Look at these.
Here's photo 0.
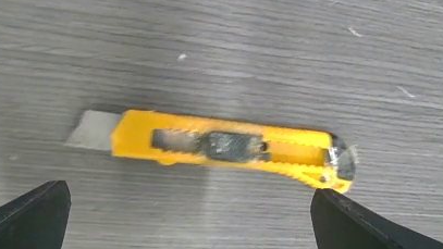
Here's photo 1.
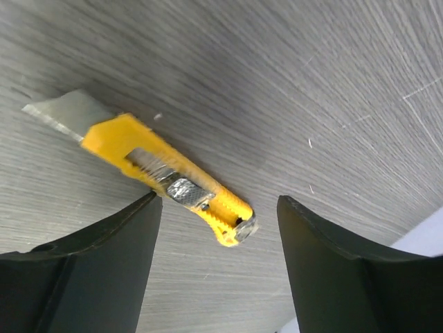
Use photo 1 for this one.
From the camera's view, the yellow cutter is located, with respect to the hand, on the left.
